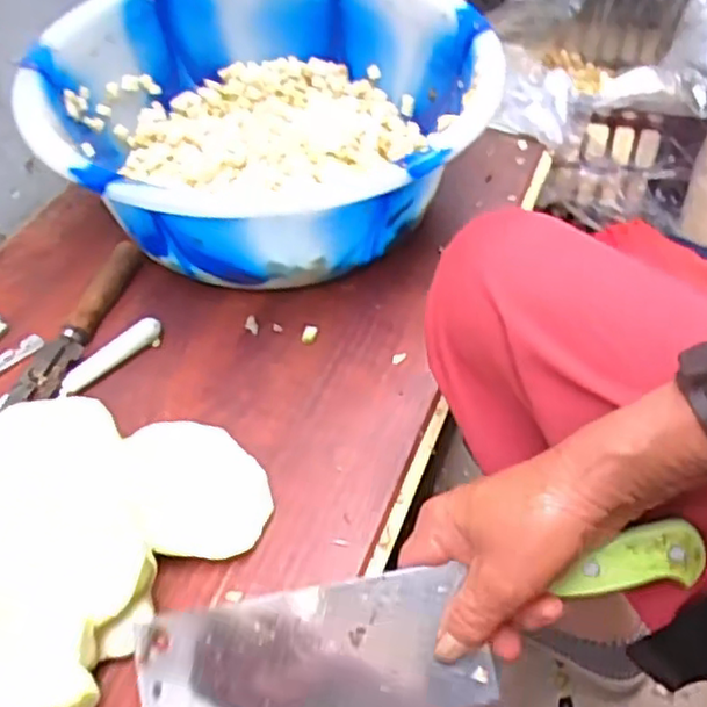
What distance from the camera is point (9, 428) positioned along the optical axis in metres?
0.526

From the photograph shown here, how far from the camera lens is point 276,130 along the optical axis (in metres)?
0.721

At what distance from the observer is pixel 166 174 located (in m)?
0.716

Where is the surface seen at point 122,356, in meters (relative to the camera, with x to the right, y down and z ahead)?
(-0.168, 0.002, 0.598)

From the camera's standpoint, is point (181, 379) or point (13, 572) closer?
point (13, 572)

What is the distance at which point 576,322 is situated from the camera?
423 millimetres

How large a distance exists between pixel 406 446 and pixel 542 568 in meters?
0.192

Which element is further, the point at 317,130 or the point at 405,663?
the point at 317,130

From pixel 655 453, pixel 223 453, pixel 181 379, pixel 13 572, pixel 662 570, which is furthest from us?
pixel 181 379

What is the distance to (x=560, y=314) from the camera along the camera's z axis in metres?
0.423

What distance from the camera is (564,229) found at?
45.9 centimetres

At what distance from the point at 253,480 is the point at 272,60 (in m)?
0.469

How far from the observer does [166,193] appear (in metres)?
0.542

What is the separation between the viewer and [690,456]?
1.165ft

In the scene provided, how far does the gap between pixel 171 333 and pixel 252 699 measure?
0.960ft

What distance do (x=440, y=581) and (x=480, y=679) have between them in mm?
50

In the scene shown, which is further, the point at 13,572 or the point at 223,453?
the point at 223,453

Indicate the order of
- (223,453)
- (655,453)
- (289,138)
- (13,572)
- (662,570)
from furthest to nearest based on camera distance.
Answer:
(289,138), (223,453), (13,572), (662,570), (655,453)

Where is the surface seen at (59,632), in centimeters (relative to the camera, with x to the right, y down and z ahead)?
(-15.5, 14.7, 44.0)

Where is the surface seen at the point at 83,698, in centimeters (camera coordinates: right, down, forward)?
(-13.7, 17.5, 42.5)

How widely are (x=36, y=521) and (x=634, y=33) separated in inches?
37.06

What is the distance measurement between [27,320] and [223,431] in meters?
0.205

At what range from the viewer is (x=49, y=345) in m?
0.600
